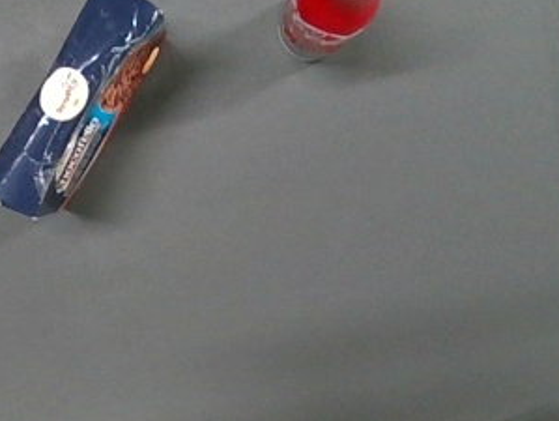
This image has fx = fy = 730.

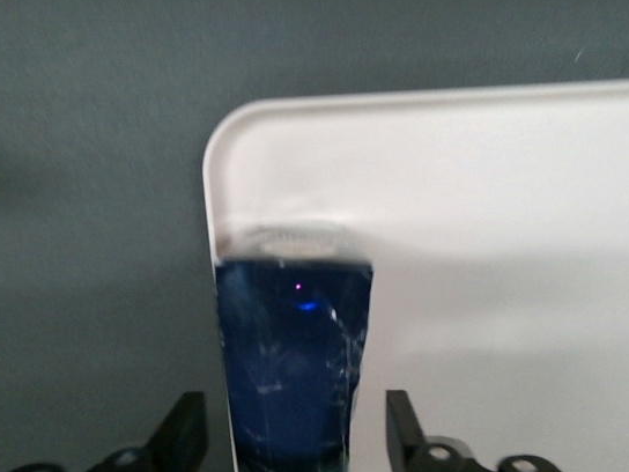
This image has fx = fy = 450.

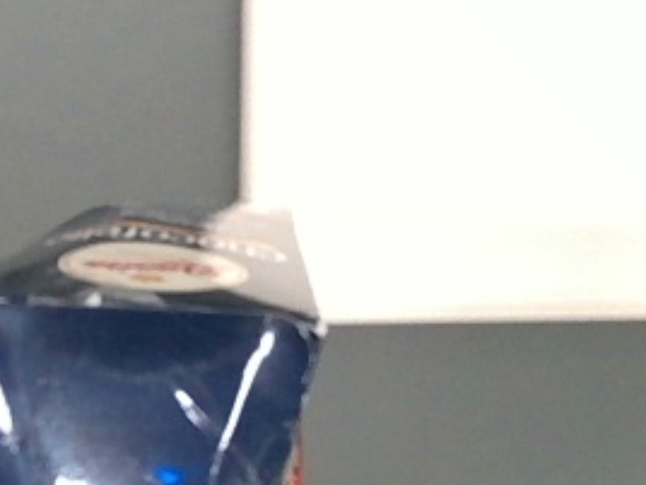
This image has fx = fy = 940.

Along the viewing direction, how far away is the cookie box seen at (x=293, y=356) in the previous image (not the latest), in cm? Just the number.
14.4

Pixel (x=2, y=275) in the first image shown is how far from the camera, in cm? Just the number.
54.6

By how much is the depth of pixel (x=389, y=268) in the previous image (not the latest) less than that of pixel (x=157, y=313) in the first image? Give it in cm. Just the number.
36.8

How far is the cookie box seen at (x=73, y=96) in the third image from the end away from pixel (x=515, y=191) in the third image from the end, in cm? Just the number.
34.6

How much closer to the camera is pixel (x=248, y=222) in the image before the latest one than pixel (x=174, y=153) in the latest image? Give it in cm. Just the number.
23.6

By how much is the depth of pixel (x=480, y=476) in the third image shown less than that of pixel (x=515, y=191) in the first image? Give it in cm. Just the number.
8.4

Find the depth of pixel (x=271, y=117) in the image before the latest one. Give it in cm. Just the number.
19.1

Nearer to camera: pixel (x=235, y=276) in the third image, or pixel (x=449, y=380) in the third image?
pixel (x=235, y=276) in the third image

